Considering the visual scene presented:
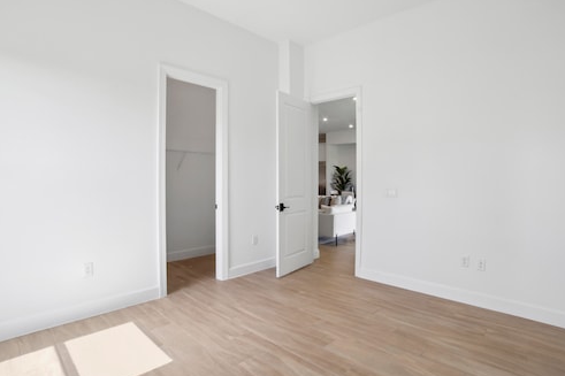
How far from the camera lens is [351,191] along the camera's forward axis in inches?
452

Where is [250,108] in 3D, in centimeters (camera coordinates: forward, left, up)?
(433, 43, 107)

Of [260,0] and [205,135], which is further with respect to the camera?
[205,135]

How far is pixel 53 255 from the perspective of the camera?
2.79 metres

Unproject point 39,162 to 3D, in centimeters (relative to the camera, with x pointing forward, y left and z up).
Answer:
(270, 199, 21)

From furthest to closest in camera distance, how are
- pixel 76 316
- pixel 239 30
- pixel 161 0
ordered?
pixel 239 30 → pixel 161 0 → pixel 76 316

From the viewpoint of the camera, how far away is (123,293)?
10.5 ft

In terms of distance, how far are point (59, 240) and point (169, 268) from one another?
1.89 m

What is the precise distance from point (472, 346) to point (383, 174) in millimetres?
2024

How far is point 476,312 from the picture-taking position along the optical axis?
9.81ft

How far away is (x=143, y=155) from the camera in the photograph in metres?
3.31

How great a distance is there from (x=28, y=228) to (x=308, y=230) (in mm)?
3150

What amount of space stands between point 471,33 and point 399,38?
78 cm

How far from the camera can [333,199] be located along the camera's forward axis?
7.55m

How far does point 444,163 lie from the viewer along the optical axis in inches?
132

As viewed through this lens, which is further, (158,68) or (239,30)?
(239,30)

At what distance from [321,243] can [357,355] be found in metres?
3.93

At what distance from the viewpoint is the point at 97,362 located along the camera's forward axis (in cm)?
226

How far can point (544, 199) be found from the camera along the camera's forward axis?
275 cm

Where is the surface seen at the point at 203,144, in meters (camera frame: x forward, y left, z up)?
(5.27, 1.28, 0.71)

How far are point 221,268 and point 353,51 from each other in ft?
10.7

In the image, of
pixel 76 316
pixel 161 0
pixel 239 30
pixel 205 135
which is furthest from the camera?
pixel 205 135

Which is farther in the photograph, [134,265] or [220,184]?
[220,184]
